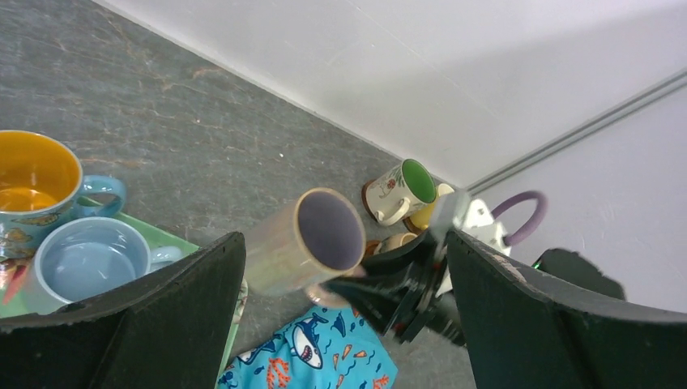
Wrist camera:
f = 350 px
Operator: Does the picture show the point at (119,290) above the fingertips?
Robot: no
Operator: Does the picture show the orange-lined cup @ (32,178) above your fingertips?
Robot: yes
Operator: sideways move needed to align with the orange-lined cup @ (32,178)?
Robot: 32.3 cm to the left
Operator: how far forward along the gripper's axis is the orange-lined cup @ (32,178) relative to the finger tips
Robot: about 16.2 cm
